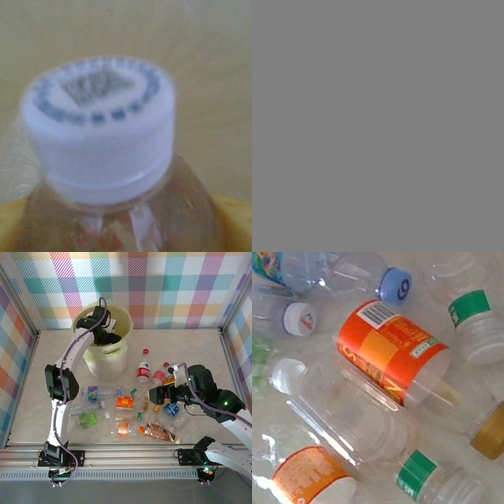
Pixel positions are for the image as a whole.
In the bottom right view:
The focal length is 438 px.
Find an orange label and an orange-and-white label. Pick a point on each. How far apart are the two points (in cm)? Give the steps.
Orange label: at (396, 348), depth ~ 33.2 cm
Orange-and-white label: at (307, 481), depth ~ 33.5 cm
Gap in the image plane ~ 12.3 cm
Depth gap = 33.5 - 33.2 = 0.3 cm
Total distance = sqrt(gap in the image plane**2 + depth gap**2) = sqrt(12.3**2 + 0.3**2) = 12.3 cm
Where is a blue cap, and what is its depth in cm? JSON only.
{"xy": [395, 285], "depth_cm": 37.2}
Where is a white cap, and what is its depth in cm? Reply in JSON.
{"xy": [300, 319], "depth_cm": 41.6}
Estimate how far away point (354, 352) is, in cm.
35.4
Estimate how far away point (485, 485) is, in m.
0.322
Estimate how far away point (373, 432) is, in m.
0.352
